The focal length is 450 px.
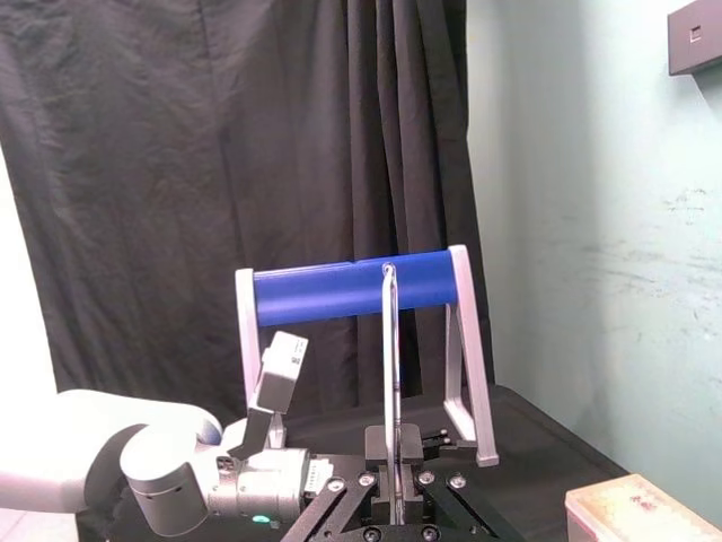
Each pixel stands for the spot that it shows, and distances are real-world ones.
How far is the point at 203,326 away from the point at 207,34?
819 mm

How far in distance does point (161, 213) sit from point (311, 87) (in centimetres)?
56.6

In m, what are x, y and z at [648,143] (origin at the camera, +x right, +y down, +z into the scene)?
(0.477, -0.227, 0.743)

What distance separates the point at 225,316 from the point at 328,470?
1022 mm

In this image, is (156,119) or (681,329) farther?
(156,119)

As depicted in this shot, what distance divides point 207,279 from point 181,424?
966mm

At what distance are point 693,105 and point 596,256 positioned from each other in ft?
1.076

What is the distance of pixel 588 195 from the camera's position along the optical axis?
90.2 cm

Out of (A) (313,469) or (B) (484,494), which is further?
(B) (484,494)

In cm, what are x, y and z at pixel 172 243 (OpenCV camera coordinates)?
(-56.8, -10.3, 130.0)

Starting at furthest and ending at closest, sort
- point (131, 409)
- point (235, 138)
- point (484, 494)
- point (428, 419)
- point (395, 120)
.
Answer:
point (235, 138) > point (395, 120) > point (428, 419) > point (484, 494) > point (131, 409)

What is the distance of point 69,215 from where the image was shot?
1.331 m

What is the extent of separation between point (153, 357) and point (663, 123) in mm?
1402

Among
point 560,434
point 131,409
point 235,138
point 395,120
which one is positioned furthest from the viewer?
point 235,138

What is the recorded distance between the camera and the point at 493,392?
769 mm

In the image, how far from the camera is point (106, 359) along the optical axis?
139.1 cm

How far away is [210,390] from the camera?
1.359 m

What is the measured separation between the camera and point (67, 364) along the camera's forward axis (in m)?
1.397

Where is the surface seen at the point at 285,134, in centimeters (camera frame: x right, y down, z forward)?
(-21.6, -39.0, 120.7)

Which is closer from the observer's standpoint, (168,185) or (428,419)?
(428,419)

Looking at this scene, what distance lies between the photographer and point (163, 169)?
4.163ft

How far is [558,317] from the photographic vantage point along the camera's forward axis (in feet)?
3.484

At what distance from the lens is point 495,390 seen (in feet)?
2.552
